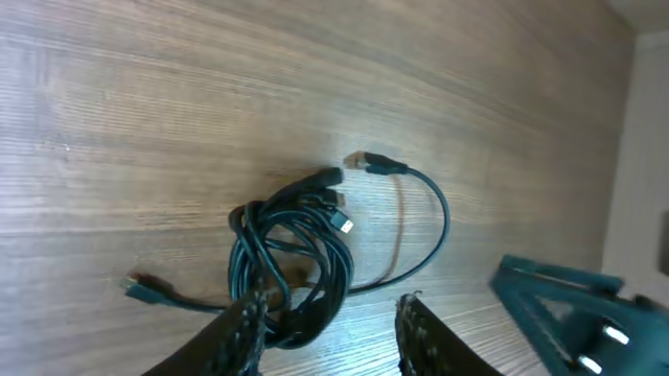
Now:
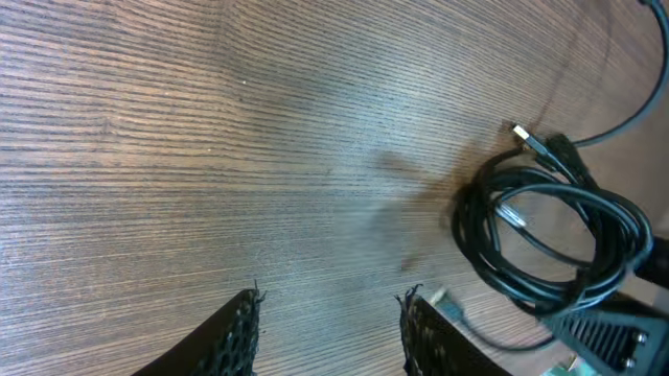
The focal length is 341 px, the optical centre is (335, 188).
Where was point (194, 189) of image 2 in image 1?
[30, 234]
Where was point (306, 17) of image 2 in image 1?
[116, 99]
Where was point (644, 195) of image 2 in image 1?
[562, 218]
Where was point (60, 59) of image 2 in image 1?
out of view
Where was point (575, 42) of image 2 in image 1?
[395, 93]
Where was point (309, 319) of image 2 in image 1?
hidden
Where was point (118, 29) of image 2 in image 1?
out of view
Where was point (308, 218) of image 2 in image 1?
[153, 255]
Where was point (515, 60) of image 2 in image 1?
[336, 111]
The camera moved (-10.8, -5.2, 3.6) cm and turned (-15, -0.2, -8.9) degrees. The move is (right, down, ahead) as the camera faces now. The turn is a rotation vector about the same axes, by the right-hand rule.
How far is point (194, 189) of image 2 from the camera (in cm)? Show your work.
In image 1: (30, 234)
Lens distortion: small
Without the rotation = (30, 234) rotated by (15, 0.2, 8.9) degrees = (30, 96)
Parallax in x = 30 - 194 = -164 px
Pixels from centre = 30 - 335 = -305 px
Depth = (focal length * move right - pixels from centre * move ahead) / parallax = (341 * (-10.8) - (-305) * 3.6) / (-164) = (-3682.8 - (-1098)) / (-164) = -2584.8 / (-164) = 15.8 cm
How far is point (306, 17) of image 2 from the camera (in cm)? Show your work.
In image 1: (116, 99)
Lens distortion: small
Without the rotation = (116, 99) rotated by (15, 0.2, 8.9) degrees = (116, -44)
Parallax in x = 116 - 306 = -190 px
Pixels from centre = 116 - 335 = -219 px
Depth = (focal length * move right - pixels from centre * move ahead) / parallax = (341 * (-10.8) - (-219) * 3.6) / (-190) = (-3682.8 - (-788.4)) / (-190) = -2894.4 / (-190) = 15.2 cm
